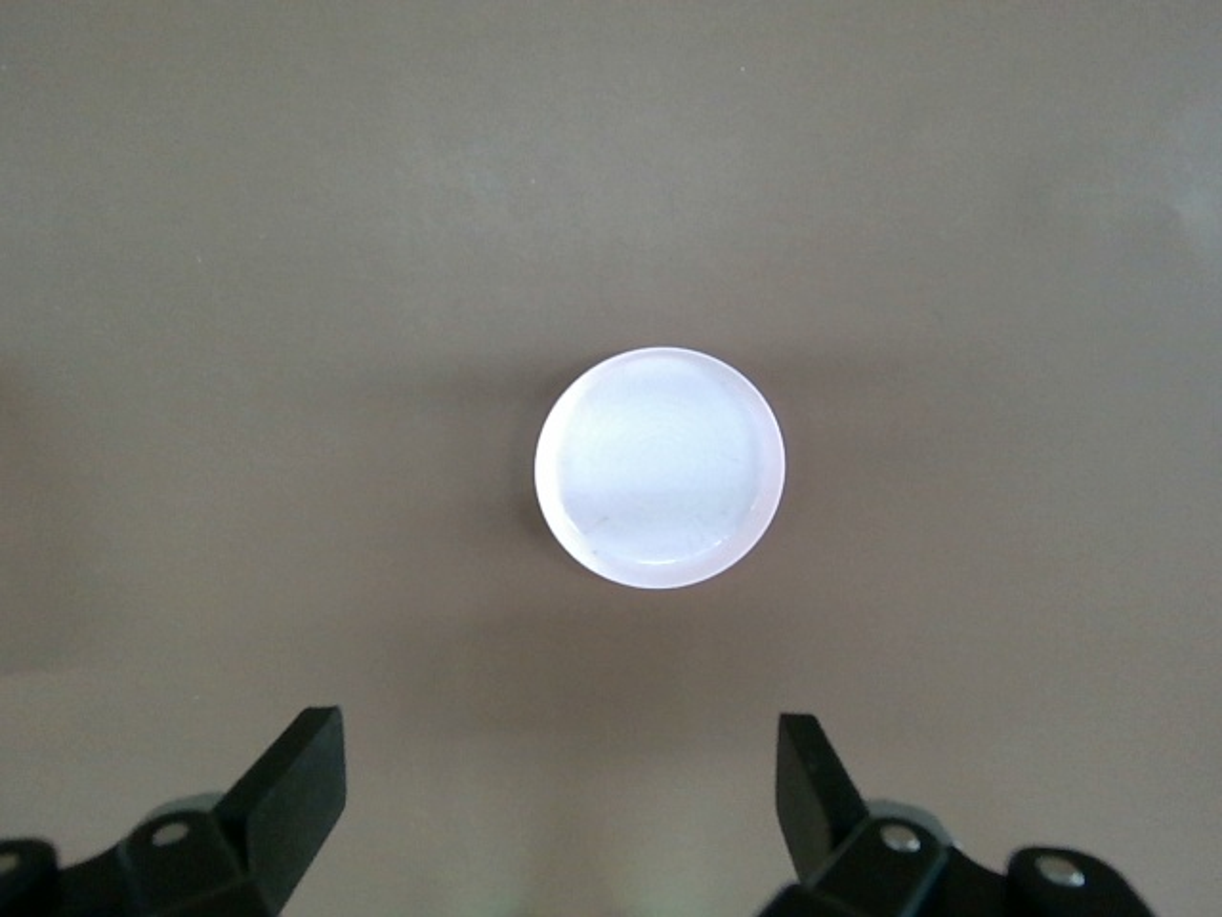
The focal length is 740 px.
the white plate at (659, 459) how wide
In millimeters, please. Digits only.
187
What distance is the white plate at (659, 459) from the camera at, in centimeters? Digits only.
56.0
